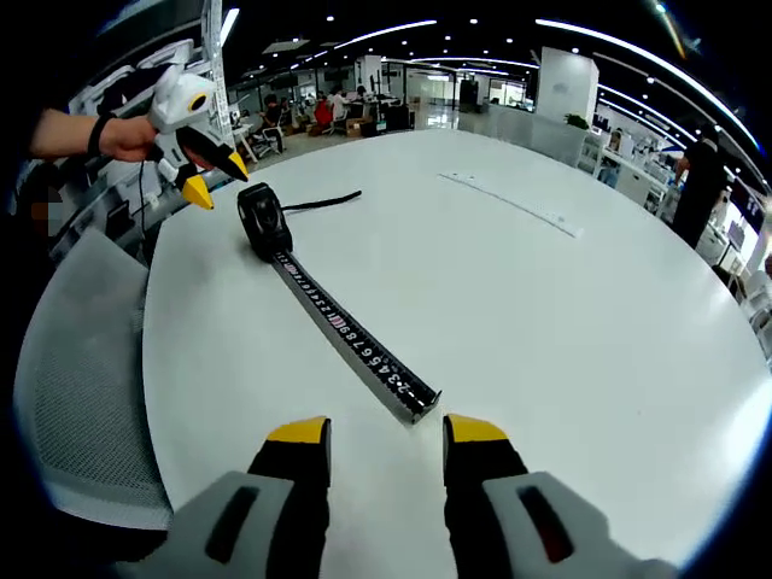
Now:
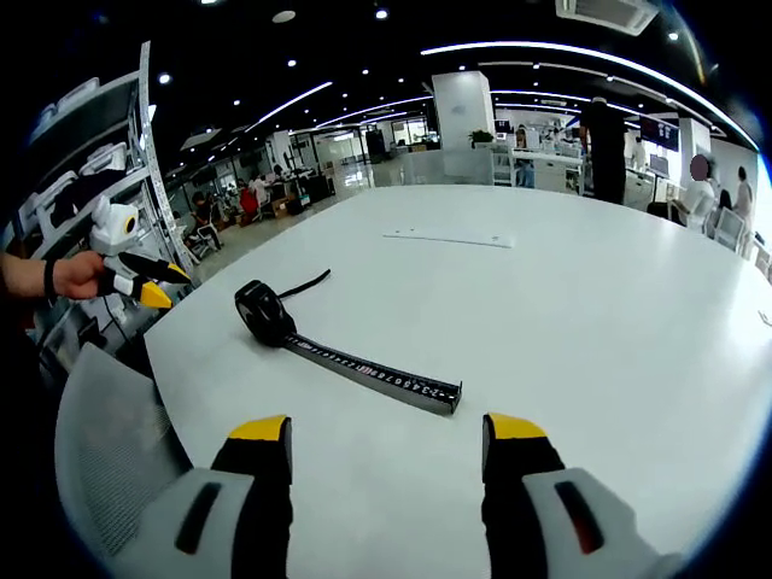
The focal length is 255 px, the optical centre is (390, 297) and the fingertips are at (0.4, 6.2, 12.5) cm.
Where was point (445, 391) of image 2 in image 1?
[417, 392]
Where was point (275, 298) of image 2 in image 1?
[276, 207]
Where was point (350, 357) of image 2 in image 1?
[329, 299]
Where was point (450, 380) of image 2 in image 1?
[429, 381]
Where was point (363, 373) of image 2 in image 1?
[333, 325]
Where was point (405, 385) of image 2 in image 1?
[373, 362]
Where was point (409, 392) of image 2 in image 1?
[372, 375]
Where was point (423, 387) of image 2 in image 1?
[393, 374]
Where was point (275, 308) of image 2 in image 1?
[272, 218]
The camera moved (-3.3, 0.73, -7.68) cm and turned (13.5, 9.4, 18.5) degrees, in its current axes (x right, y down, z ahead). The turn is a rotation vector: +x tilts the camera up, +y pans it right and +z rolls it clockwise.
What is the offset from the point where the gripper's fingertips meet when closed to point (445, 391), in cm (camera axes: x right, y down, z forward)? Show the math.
Match in image 1: (417, 392)
Lens distortion: small
Without the rotation = (417, 392) rotated by (-13.5, -9.4, -18.5) degrees = (419, 457)
Parallax in y = 457 − 391 = 66 px
Pixels from centre = 457 − 297 = 160 px
Depth = (focal length × move down − pixels from centre × move ahead) / parallax = (255 × 0.73 − 160 × (-7.68)) / 66 = (186.15 − (-1228.8)) / 66 = 1414.95 / 66 = 21.4 cm
Right of the camera ≈ 4.9 cm
Down from the camera ≈ 8.5 cm
From the fingertips = (right, down, depth) − fingertips = (4.9, 8.5, 21.4) − (0.4, 6.2, 12.5) = (4.5, 2.3, 8.9) cm
Between the fingers? no
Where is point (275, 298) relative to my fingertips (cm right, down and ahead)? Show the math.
Match in image 1: (276, 207)
Lens distortion: too large to triangulate
Estimated depth ≈ 32.5 cm
Right of the camera ≈ -15.8 cm
Down from the camera ≈ 0.2 cm
From the fingertips = (right, down, depth) − fingertips = (-15.8, 0.2, 32.5) − (0.4, 6.2, 12.5) = (-16.2, -6.0, 20.0) cm
Between the fingers? no
